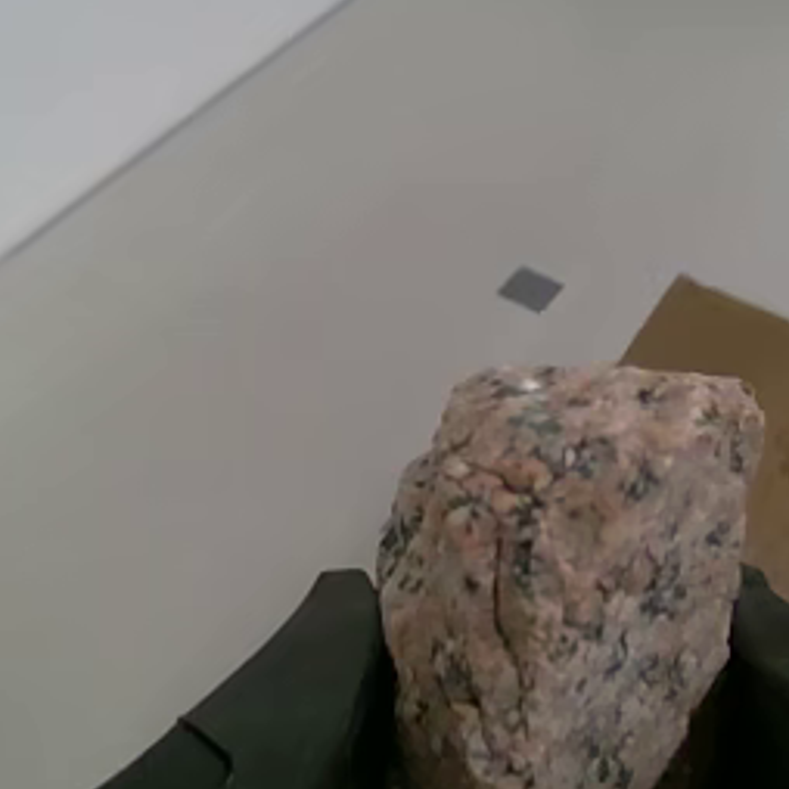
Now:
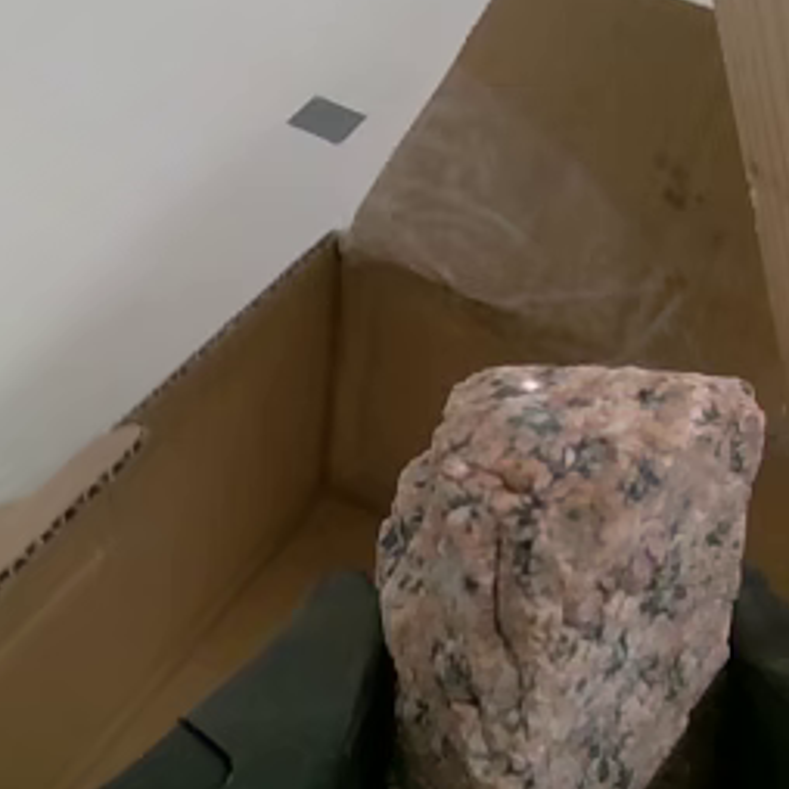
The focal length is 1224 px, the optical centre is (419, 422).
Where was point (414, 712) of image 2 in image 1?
on the gripper
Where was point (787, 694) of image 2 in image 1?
on the gripper
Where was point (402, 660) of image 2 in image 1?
on the gripper
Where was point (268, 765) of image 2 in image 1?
on the gripper
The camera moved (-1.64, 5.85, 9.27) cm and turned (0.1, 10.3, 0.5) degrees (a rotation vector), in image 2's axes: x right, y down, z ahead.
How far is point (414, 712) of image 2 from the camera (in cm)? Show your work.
In image 1: it moves with the camera, so can't triangulate
Estimated depth ≈ 8.2 cm
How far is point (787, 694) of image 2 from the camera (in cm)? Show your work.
In image 1: it moves with the camera, so can't triangulate
Estimated depth ≈ 7.8 cm
